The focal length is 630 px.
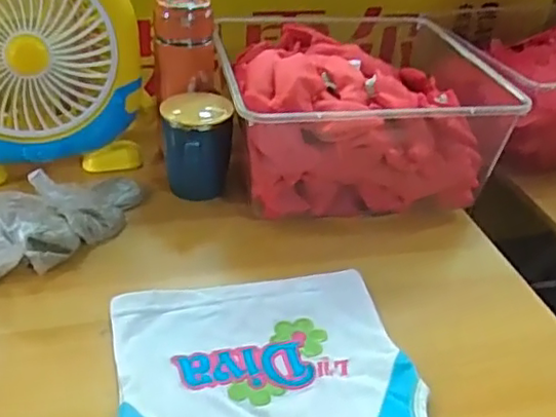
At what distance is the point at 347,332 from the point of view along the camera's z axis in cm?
55.2

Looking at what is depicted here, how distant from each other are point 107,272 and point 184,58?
0.259 meters

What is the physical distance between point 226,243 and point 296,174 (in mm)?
110

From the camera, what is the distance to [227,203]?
71.3 cm

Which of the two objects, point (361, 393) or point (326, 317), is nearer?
point (361, 393)

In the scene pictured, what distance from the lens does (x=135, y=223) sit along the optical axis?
2.183 ft

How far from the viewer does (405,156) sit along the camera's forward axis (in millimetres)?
651

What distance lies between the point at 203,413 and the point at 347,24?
2.319 feet

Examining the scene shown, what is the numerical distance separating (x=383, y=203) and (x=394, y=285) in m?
0.086

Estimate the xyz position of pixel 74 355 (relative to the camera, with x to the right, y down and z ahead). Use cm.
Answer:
(-17.2, 12.4, 52.7)

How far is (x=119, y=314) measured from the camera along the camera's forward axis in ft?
1.783

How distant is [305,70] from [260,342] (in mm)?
282

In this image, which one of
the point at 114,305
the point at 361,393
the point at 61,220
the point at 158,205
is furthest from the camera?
the point at 158,205

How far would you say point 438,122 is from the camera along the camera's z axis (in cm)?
67.1

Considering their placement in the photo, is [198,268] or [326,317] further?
[198,268]

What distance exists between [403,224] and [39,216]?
382 mm

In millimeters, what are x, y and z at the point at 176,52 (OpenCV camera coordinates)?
(-113, -174, 704)

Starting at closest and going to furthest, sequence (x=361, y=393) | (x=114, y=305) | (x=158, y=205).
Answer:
(x=361, y=393) → (x=114, y=305) → (x=158, y=205)

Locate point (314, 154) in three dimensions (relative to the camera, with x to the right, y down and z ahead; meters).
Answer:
(0.036, -0.054, 0.632)

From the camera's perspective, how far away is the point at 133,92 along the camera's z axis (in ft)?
2.350

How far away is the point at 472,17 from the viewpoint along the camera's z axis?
1.038 metres

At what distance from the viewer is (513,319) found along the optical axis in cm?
59.8

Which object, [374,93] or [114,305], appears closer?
[114,305]
